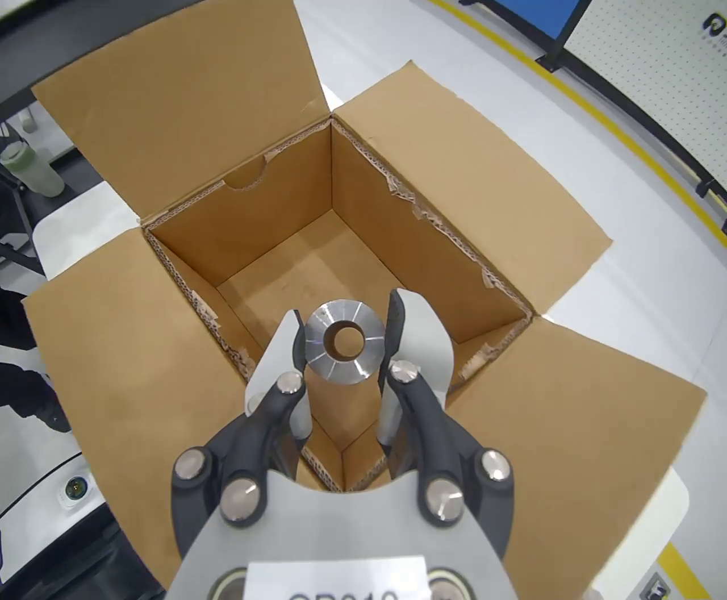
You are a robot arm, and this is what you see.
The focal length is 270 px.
Input: Along the viewing direction, how far away is the spot at pixel (100, 451) in centimetres? Number only.
Output: 18.6
Input: Along the viewing direction, how far away is the spot at pixel (403, 155) in centimetres? Number only.
Output: 27.9
Input: Along the viewing direction, how far away is the spot at pixel (502, 246) in centimetres? Number only.
Output: 25.3
Input: Along the viewing direction, how far away is the spot at pixel (303, 406) in centimetres? Number only.
Output: 8.6
